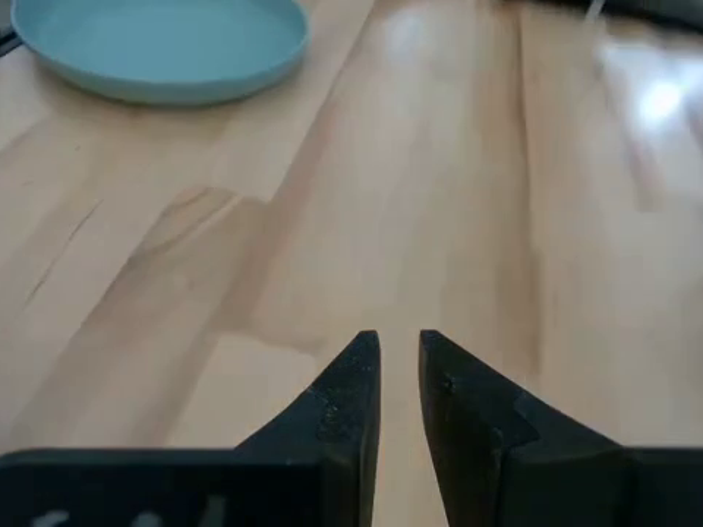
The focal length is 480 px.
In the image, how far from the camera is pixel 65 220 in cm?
21.7

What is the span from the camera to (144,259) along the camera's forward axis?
0.688ft

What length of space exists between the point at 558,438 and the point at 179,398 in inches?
5.72

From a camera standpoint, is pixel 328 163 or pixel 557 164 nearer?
pixel 328 163

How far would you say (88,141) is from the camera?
25.4cm

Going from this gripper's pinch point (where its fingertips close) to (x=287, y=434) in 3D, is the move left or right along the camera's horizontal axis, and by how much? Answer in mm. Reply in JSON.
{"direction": "left", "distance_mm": 21}

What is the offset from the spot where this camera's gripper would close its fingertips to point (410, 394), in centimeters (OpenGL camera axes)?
(1.1, -3.2, -7.7)

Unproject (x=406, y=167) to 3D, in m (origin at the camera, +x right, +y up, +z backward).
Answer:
(0.032, 0.056, -0.279)

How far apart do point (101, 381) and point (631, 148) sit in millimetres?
354

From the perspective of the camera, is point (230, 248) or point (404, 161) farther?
point (404, 161)

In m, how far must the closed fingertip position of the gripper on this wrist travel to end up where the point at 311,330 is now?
0.10

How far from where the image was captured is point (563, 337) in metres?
0.21

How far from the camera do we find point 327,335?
0.650ft

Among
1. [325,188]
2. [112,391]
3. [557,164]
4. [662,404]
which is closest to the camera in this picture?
[112,391]

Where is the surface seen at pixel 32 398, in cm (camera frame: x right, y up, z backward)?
(-11.0, -4.7, -16.5)

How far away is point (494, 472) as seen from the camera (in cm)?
6.1

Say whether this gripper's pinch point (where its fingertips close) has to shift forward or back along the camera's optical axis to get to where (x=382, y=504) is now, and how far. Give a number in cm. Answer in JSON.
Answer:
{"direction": "forward", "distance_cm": 5.0}

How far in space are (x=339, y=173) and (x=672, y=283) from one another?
0.19 meters

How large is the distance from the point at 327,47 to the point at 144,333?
0.27m

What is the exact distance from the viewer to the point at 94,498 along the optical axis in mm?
34

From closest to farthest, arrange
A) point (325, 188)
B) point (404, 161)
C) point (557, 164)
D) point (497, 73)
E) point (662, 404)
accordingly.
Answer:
point (662, 404)
point (325, 188)
point (404, 161)
point (557, 164)
point (497, 73)

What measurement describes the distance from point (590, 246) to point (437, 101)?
0.15 meters

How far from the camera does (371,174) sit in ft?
0.89

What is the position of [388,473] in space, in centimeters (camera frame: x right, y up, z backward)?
(1.3, -7.4, -16.5)

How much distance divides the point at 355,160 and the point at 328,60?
0.378ft

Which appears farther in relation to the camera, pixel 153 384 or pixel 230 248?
pixel 230 248

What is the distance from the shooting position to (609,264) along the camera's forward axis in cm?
25.1
